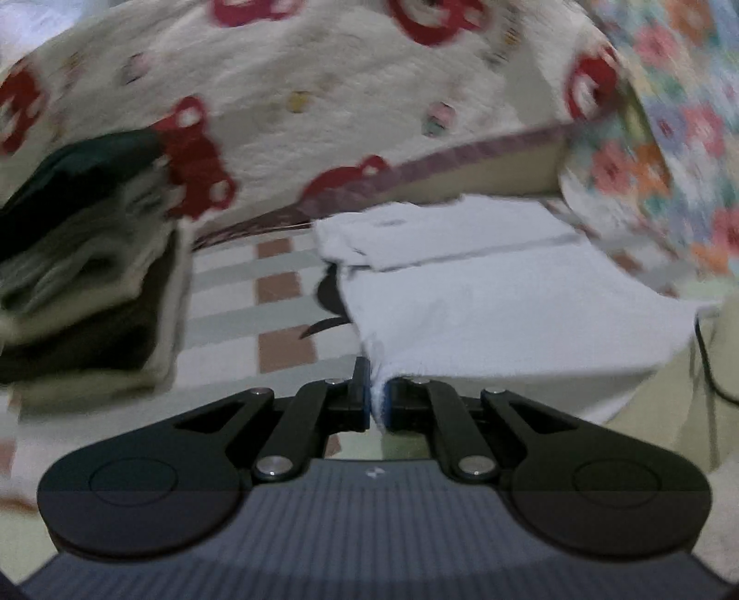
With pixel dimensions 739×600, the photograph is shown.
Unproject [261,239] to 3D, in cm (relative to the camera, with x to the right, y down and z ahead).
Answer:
(-19.6, -9.7, 57.7)

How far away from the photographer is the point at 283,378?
0.361 m

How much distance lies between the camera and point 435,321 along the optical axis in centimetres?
44.4

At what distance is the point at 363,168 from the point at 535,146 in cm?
36.3

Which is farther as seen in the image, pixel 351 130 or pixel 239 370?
pixel 351 130

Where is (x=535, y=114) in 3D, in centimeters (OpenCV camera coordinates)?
(32.3, -35.9, 56.5)

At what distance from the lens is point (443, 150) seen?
0.644 m

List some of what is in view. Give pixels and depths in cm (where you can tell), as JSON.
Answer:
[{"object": "bear-print quilt", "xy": [286, 93], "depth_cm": 59.2}, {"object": "floral quilt", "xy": [669, 139]}, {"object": "white garment", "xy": [498, 304], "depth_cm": 47.3}]

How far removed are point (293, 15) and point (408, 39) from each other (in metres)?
0.232

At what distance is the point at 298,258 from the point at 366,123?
31.4 centimetres

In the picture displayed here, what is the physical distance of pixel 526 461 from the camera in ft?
0.196

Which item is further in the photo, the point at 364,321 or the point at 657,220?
the point at 657,220

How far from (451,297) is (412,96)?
0.401m

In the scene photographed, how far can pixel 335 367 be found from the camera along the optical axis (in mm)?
378

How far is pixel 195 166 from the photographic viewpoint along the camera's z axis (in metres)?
0.682

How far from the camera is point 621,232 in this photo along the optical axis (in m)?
0.642

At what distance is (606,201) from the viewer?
0.628 metres

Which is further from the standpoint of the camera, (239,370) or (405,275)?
(405,275)
